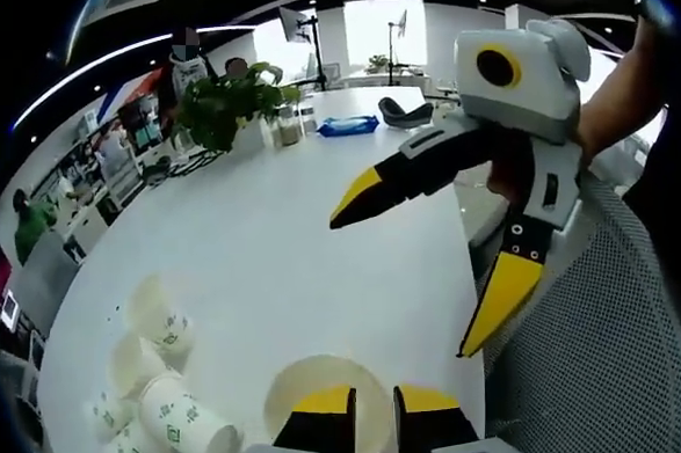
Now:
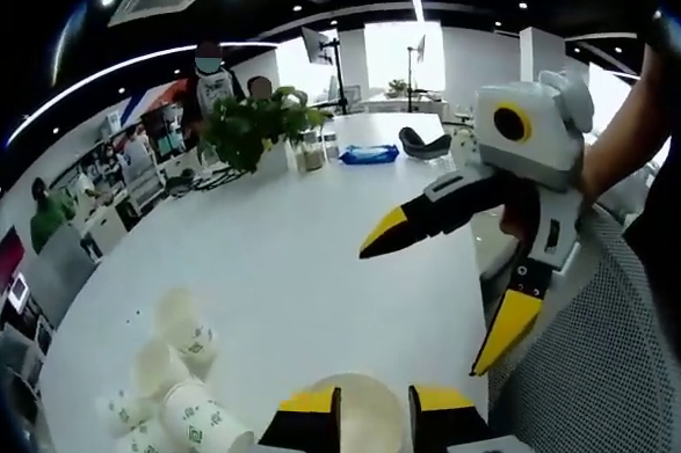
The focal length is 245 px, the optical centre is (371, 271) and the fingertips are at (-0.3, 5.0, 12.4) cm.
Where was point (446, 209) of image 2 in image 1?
[425, 167]
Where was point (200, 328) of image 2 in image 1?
[172, 317]
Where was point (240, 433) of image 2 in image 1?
[219, 429]
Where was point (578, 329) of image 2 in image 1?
[579, 297]
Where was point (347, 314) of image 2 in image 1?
[324, 291]
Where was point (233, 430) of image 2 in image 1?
[211, 425]
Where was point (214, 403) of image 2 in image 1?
[189, 397]
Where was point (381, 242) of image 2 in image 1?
[353, 208]
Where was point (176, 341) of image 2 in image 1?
[149, 332]
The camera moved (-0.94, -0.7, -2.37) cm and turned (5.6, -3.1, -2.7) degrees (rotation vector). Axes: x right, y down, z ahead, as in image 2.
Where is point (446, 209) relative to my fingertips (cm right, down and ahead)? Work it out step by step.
In image 1: (425, 167)
Lens distortion: too large to triangulate
Depth ≈ 17.9 cm
Right of the camera ≈ 5.8 cm
Down from the camera ≈ -4.8 cm
Offset = (right, down, depth) - fingertips = (5.8, -4.8, 17.9) - (-0.3, 5.0, 12.4) = (6.1, -9.8, 5.5) cm
Between the fingers? no
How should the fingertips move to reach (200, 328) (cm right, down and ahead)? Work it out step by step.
In image 1: (172, 317)
Lens distortion: too large to triangulate
Depth ≈ 23.2 cm
Right of the camera ≈ -20.2 cm
Down from the camera ≈ 6.7 cm
Offset = (right, down, depth) - fingertips = (-20.2, 6.7, 23.2) - (-0.3, 5.0, 12.4) = (-19.9, 1.7, 10.8) cm
Between the fingers? no
